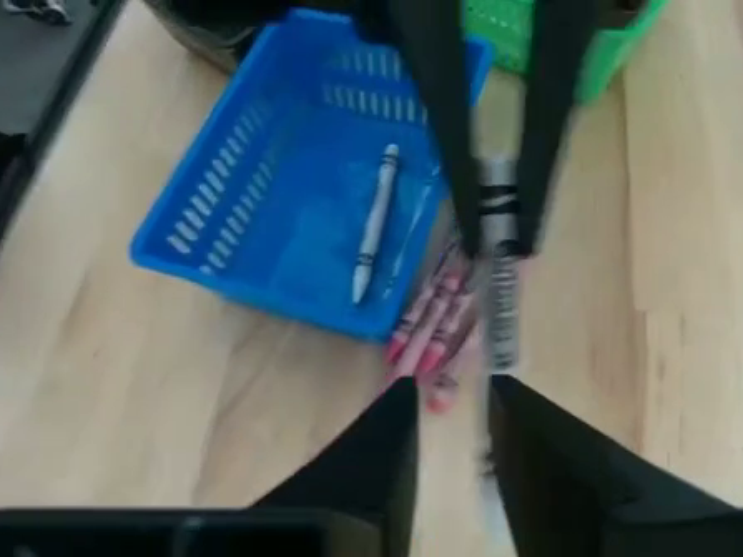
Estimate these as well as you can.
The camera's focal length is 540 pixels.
To bring the blue basket at 251,230 to the pink crayon at 451,323, is the motion to the right or to the left in the image?
(A) right
(B) left
=> A
Would the gripper's fingertips stop short of the blue basket at 251,230 on a forward move of 10 cm?
(A) Yes
(B) No
=> A
The blue basket at 251,230 stays where it is. Does the pink crayon at 451,323 need to move up or down in the image to get there?
(A) down
(B) up
=> B
Will moving the gripper forward by 20 cm undershoot the pink crayon at 451,323 at the fingertips?
(A) Yes
(B) No
=> B
